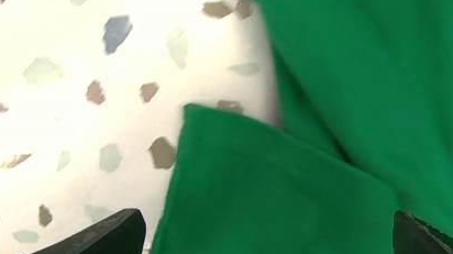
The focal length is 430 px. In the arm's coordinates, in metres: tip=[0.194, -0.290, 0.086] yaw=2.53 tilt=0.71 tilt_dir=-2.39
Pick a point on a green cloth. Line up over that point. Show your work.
Green cloth: pixel (451, 19)
Where the gripper would land: (249, 177)
Offset right in the image ~ 0.108 m
Offset up in the image ~ 0.081 m
Image right, in the arm's axes = (cos(yaw), sin(yaw)) = (cos(2.53), sin(2.53)) = (-0.819, 0.574)
Image up, in the arm's axes = (-sin(yaw), cos(yaw)) = (-0.574, -0.819)
Move = offset right * image right + offset up * image up = 0.108 * (-0.819, 0.574) + 0.081 * (-0.574, -0.819) = (-0.135, -0.004) m
New position = tip + move = (0.194, -0.290) + (-0.135, -0.004) = (0.059, -0.294) m
Distance to move = sqrt((-0.135)**2 + (-0.004)**2) = 0.135 m
Lined up before moving (within 0.02 m)? 0.135 >= 0.02, so no
